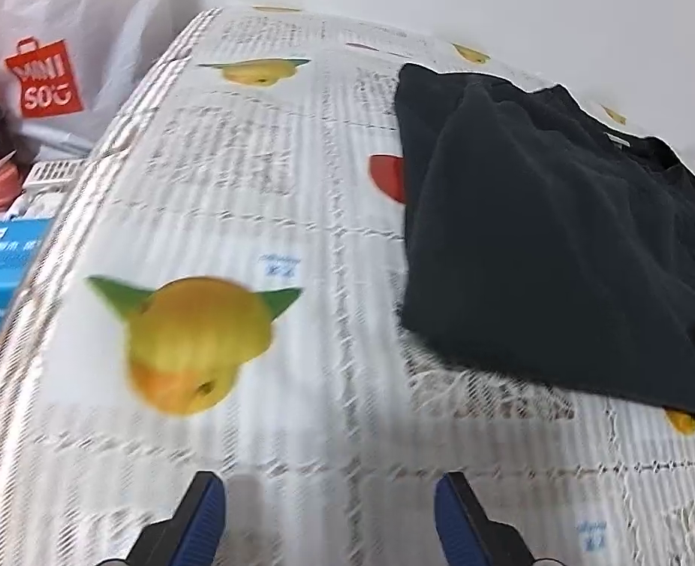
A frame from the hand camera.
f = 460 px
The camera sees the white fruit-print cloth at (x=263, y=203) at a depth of 8.7 inches.
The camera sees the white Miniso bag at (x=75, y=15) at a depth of 13.6 inches.
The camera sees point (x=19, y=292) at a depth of 6.2 inches.
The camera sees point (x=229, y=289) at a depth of 7.1 inches.
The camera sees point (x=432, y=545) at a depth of 5.0 inches.
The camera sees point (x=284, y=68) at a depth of 13.6 inches.
